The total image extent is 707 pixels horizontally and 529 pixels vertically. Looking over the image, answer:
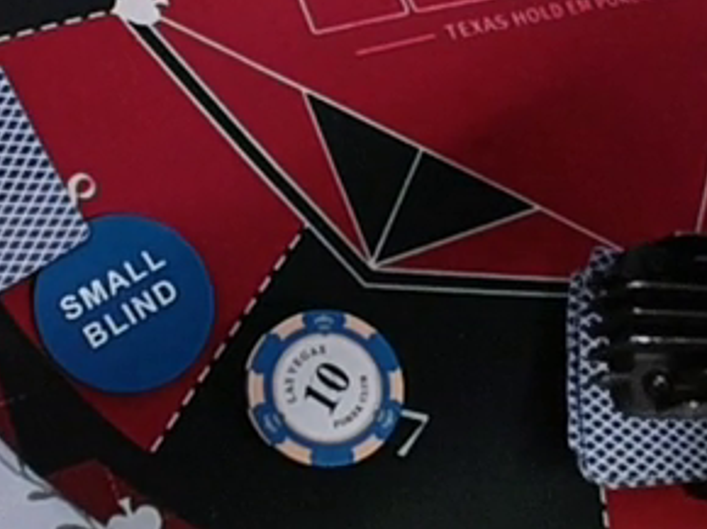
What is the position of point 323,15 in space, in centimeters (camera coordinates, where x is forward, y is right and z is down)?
(26.0, -1.1, -8.0)

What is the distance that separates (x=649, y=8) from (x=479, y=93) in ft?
0.299

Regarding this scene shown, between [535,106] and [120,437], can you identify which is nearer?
[120,437]

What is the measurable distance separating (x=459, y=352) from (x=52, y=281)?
11.7 centimetres

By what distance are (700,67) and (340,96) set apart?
148 millimetres

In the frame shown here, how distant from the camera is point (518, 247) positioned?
0.835 feet

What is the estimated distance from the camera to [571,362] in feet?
0.772

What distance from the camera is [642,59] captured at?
0.289m

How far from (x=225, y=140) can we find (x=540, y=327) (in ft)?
0.361

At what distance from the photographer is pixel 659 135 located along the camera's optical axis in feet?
0.924

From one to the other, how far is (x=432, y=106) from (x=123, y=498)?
0.151 m

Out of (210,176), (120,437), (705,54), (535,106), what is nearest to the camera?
(120,437)

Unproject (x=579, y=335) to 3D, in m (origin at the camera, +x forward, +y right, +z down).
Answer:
(0.237, 0.066, 0.021)

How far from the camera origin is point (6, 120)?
8.76 inches

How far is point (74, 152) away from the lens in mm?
228

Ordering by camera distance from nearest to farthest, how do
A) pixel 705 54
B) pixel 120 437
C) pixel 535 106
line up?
pixel 120 437 < pixel 535 106 < pixel 705 54

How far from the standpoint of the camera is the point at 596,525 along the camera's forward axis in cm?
23.6

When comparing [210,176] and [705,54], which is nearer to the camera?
[210,176]

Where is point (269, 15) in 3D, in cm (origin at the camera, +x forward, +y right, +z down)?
(25.5, -2.8, -7.8)

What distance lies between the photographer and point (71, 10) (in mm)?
239

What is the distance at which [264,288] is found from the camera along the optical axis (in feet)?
0.760

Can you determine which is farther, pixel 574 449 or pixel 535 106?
pixel 535 106

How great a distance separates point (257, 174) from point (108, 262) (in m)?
0.051
